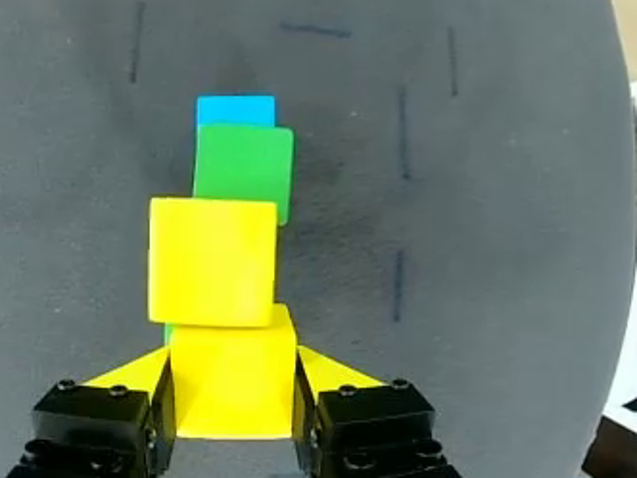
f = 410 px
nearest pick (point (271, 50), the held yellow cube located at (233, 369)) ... The held yellow cube located at (233, 369)
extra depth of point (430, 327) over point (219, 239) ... 113mm
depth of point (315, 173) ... 184mm
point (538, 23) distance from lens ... 207mm
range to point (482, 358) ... 213mm
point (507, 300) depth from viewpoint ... 213mm
